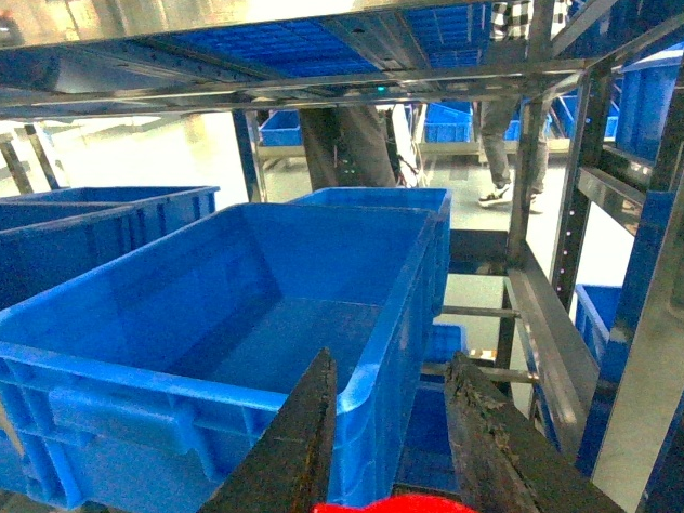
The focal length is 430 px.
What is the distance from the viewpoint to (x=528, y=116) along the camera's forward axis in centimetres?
89.9

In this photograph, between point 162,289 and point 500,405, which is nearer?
point 500,405

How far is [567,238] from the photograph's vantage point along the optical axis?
3.074 ft

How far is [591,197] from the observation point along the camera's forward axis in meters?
0.771

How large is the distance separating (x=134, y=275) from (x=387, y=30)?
36.8 centimetres

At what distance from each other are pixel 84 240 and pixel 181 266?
31.9 cm

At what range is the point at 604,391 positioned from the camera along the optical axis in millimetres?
312

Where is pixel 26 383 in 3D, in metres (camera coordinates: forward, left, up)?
(0.319, 0.232, -0.094)

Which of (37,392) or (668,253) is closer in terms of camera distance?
(668,253)

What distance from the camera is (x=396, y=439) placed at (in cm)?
36.7

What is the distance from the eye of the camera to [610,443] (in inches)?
12.26

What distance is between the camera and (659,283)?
25.1 centimetres

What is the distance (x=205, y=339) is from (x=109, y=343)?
173mm

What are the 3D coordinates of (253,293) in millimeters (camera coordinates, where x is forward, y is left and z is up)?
(729, 148, -64)

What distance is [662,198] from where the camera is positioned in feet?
0.815

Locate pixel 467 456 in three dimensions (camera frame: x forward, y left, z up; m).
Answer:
(0.064, -0.019, -0.030)

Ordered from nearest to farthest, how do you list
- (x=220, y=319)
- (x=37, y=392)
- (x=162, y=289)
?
1. (x=37, y=392)
2. (x=162, y=289)
3. (x=220, y=319)

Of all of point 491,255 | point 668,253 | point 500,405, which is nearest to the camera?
point 500,405

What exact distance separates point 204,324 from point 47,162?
936mm

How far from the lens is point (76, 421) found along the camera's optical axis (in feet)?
0.972

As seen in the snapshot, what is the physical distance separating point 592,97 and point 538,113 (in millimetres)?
101

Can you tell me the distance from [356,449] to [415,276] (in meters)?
0.214

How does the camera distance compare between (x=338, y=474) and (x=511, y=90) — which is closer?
(x=338, y=474)
